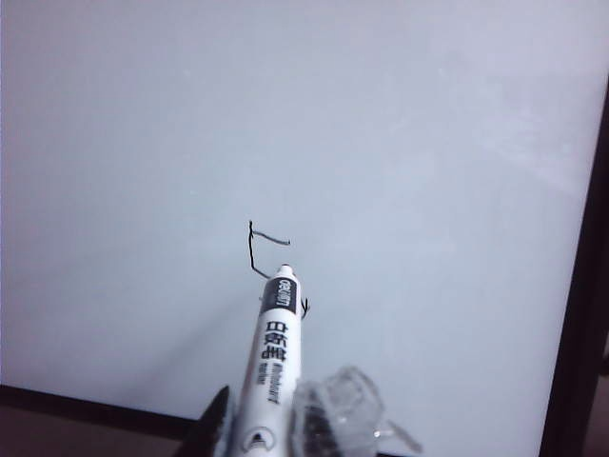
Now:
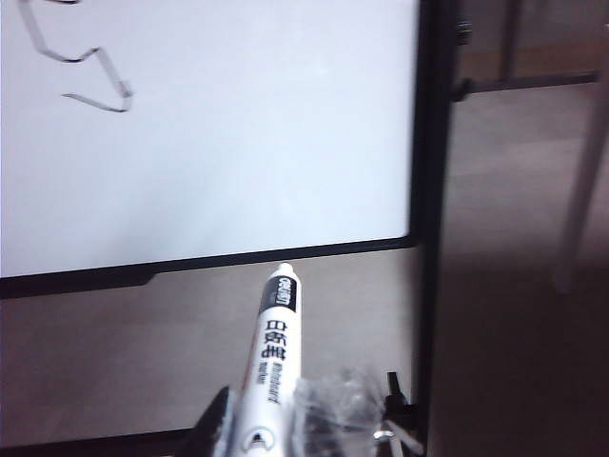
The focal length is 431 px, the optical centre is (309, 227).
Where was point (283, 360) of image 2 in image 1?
on the gripper
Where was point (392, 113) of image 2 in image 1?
[538, 370]
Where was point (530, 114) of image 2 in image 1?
out of view
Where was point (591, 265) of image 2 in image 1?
out of view
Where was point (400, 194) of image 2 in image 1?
[535, 439]
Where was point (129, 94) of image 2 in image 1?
[310, 308]
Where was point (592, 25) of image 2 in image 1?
out of view
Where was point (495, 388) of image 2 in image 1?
out of view
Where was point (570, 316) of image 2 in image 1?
out of view
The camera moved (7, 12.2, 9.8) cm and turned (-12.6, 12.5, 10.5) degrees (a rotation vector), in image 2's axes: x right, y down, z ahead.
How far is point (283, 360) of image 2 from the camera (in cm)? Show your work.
Match in image 1: it moves with the camera, so can't triangulate
Estimated depth ~ 11.5 cm
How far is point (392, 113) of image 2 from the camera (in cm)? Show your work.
Match in image 1: (538, 370)
Lens distortion: small
Without the rotation = (538, 370) rotated by (12.6, -12.5, -10.5) degrees = (434, 233)
Disparity in y = 233 - 113 = 120 px
Pixels from centre = 233 - 227 = 6 px
Depth = (focal length * move down - pixels from centre * move ahead) / disparity = (431 * 12.2 - 6 * 9.8) / 120 = (5258.2 - 58.8) / 120 = 5199.4 / 120 = 43.3 cm
